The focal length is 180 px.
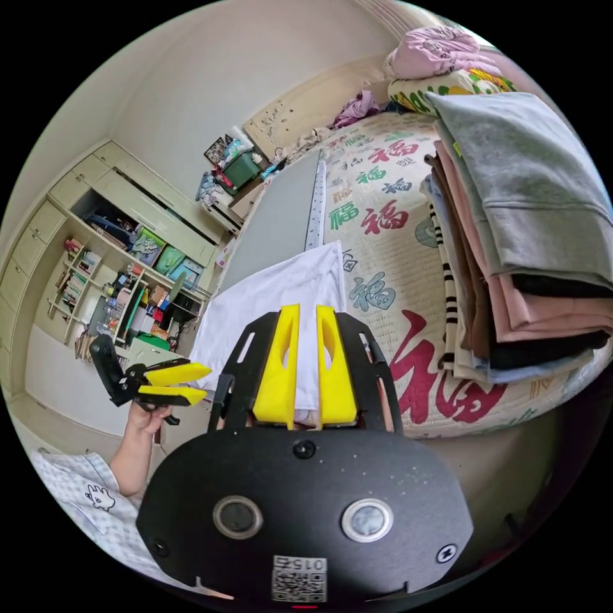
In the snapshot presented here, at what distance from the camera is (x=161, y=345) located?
2234 mm

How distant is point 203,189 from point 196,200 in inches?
10.62

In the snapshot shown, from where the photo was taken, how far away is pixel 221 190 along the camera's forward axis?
2121 mm

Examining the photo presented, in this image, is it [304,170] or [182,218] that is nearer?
[304,170]

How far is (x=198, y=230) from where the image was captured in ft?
9.12

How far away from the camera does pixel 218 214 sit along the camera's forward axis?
92.02 inches

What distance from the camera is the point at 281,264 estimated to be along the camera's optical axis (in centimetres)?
63.0

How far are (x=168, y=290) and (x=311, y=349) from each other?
2.98m

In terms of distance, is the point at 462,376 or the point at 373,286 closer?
the point at 462,376

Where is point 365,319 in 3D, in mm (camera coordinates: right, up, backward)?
(126, -15, -385)

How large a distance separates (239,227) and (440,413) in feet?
10.23

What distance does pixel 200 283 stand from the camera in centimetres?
279.9

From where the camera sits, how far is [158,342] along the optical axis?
7.194ft

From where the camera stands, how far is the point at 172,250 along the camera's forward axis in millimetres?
2414

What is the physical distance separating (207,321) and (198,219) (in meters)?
3.06

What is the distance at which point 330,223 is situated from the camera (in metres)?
0.62

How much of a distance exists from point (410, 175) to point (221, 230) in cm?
358.9

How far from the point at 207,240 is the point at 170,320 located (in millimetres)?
1660

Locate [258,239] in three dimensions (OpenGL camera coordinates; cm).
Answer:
(-26.4, 38.7, -88.9)

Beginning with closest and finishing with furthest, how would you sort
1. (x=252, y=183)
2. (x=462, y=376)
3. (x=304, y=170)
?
(x=462, y=376) → (x=304, y=170) → (x=252, y=183)

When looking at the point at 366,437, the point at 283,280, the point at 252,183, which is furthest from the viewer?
the point at 252,183

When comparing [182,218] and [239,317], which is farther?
[182,218]

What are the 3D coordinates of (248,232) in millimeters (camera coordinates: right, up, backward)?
(-386, 511, -1058)
